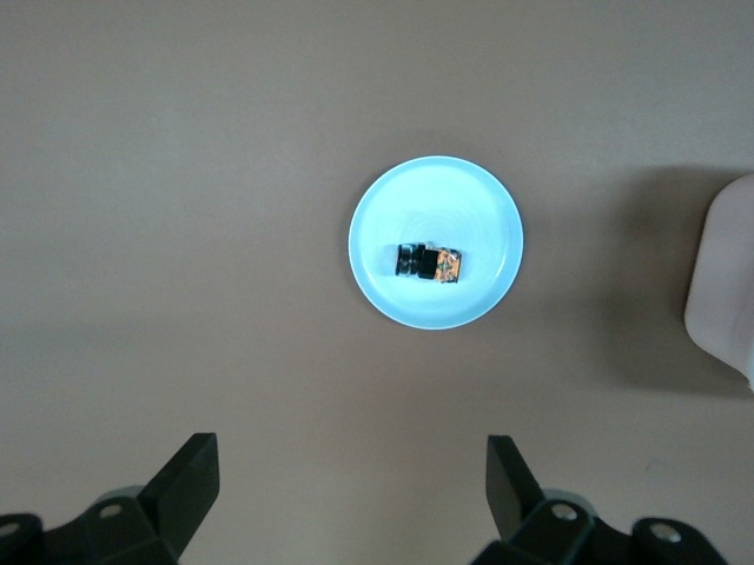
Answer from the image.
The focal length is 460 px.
How much further along its pointing direction must the tool tip go to reach the level of the blue plate at (438, 200)? Reply in plain English.
The blue plate at (438, 200): 0.339m.
Which way, up or down in the wrist camera picture, should the jaws move so they point straight at the blue plate at (438, 200)? Reply in plain English.
Nudge it up.
Which way should the end effector shift to line up with the blue plate at (438, 200), left or right? Reply in plain English.
Right for the blue plate at (438, 200).
